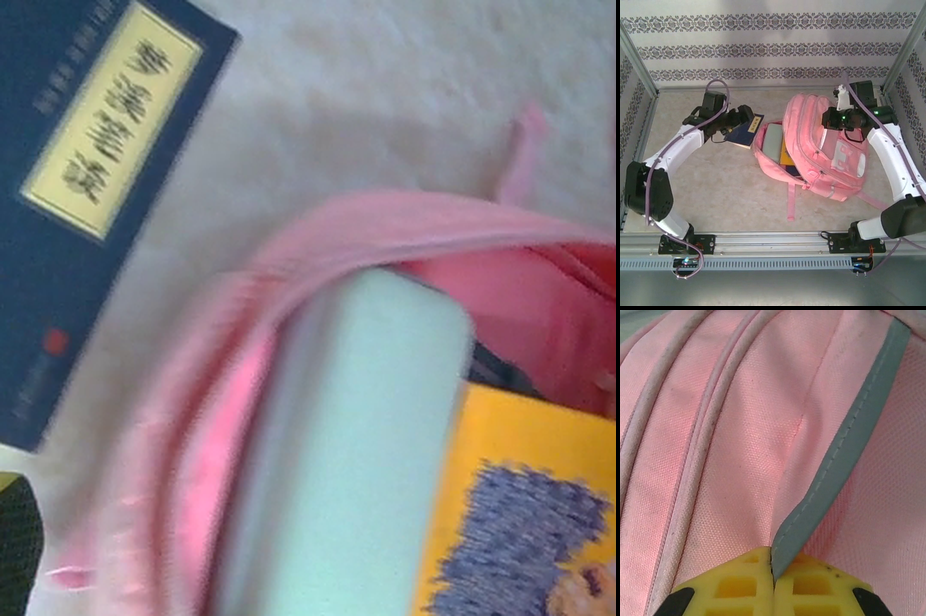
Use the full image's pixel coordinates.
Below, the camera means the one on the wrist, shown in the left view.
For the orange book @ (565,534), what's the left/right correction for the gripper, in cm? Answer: Approximately 9.1 centimetres right.
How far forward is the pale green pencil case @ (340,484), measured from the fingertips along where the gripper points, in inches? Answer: It's 3.8 inches.
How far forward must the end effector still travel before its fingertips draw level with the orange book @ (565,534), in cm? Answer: The orange book @ (565,534): 12.1 centimetres.
